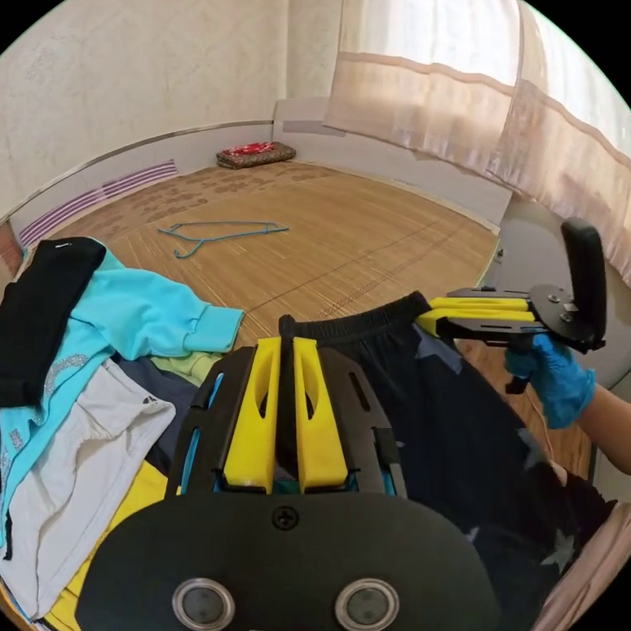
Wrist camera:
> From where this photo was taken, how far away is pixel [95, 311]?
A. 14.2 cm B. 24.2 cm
B.
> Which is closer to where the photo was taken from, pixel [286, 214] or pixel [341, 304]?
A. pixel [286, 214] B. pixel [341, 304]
B.
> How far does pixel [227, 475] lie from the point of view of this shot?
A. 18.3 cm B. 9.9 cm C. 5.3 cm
C.
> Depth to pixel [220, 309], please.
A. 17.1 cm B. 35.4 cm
B.
